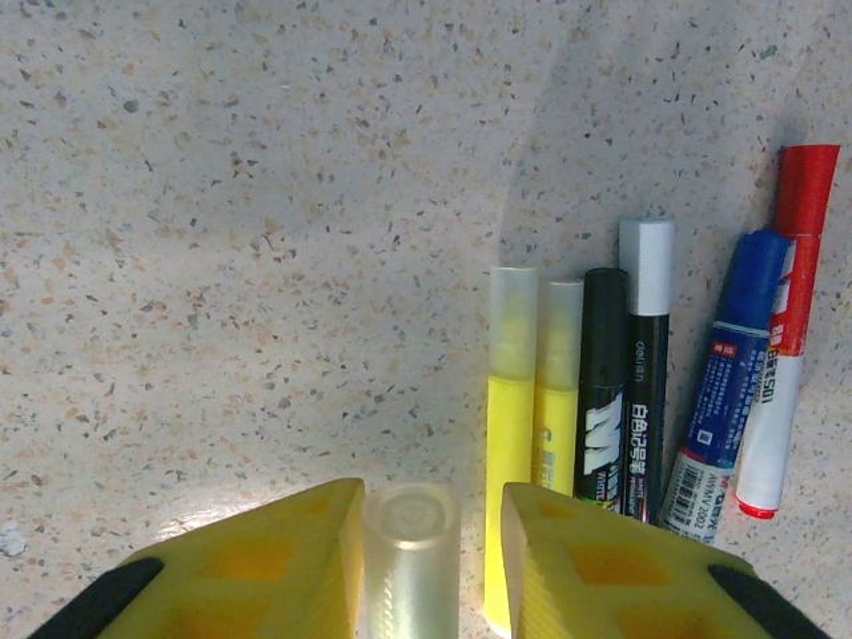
If the image were mirrored left-to-right, which side would the red cap near <808, 165> be on relative to the black pen cap near <605, 285>, right or left?
left

To drag the black pen cap near <605, 285> toward the middle of the image, which side of it do you hold, right or left?
left

Which of the black pen cap near <605, 285> or the red cap near <808, 165> leaves more empty space between itself and the top of the image?
the black pen cap

